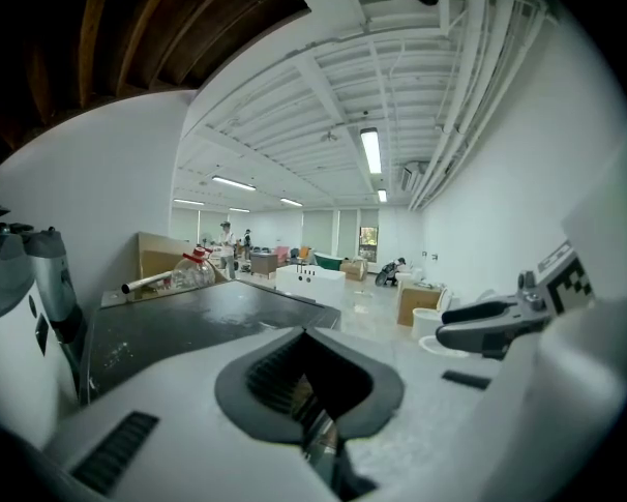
Between the point at <390, 163> and the point at <342, 297>, which is at greater depth? Reply in plain English. It's the point at <342, 297>.
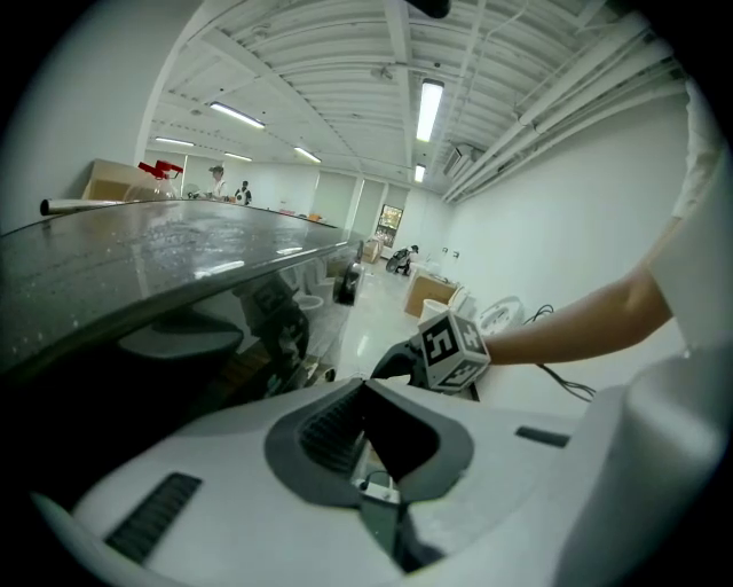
Between the point at <419, 286> and the point at <376, 184>, which is at greater depth? Reply in plain English. It's the point at <376, 184>.
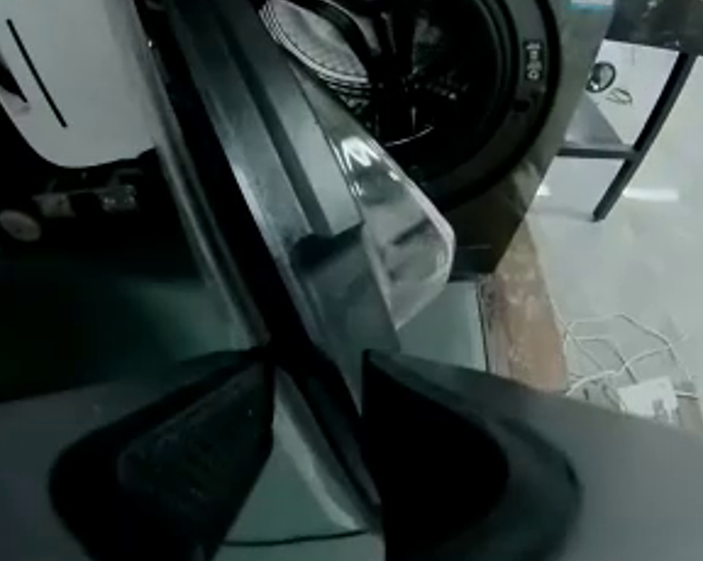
Between the point at <20, 71> and the point at <577, 303>, which is at greater depth? Reply in plain English. It's the point at <577, 303>.
